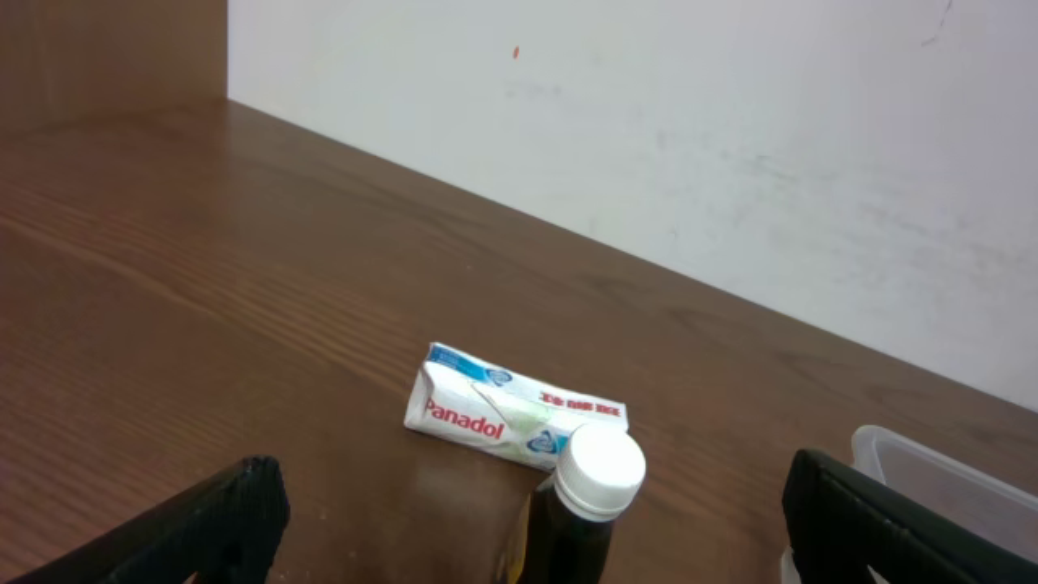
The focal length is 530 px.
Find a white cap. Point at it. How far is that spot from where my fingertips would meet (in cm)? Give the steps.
Where the fingertips would meet: at (517, 480), depth ≈ 9.5 cm
White cap: at (600, 469), depth ≈ 18.3 cm
Forward = object depth - fingertip depth = 18.3 - 9.5 = 8.8 cm
Right of the fingertips ≈ 2.8 cm
Down from the fingertips ≈ 2.7 cm
Straight-line distance = √(forward² + right² + down²) = √(8.8² + 2.8² + 2.7²) = 9.6 cm
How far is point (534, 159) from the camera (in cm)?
61.0
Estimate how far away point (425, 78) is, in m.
0.60
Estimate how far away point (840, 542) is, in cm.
7.9
